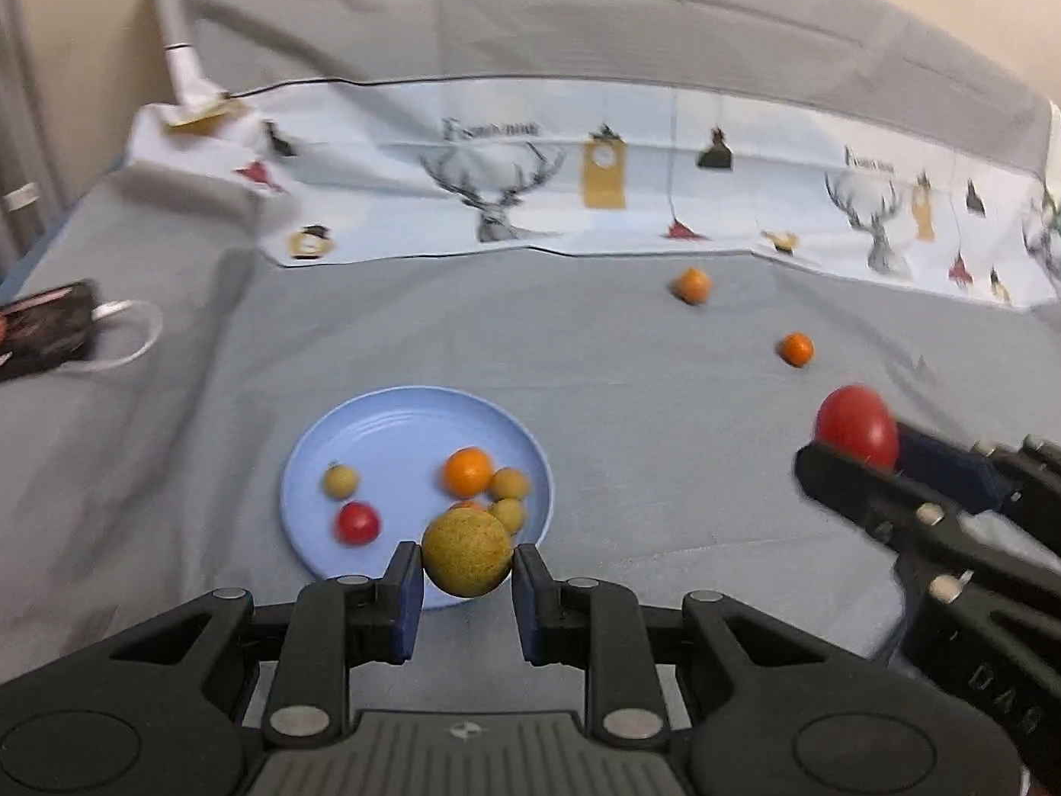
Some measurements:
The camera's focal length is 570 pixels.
To touch the red fruit at (x=857, y=423), would the camera have to travel farther than the orange fruit at (x=467, y=472) is from it? Format: JSON
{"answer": "no"}
To push the red fruit at (x=857, y=423) toward the yellow fruit at (x=467, y=547), which side of the red fruit at (x=857, y=423) does my hand go on, left or right, from the camera's view? Format: JSON
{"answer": "right"}
If you listed the objects in the order a Hebrew reader scans a line, which comes last, the red fruit at (x=857, y=423) or the orange fruit at (x=467, y=472)? Format: JSON
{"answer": "the orange fruit"}
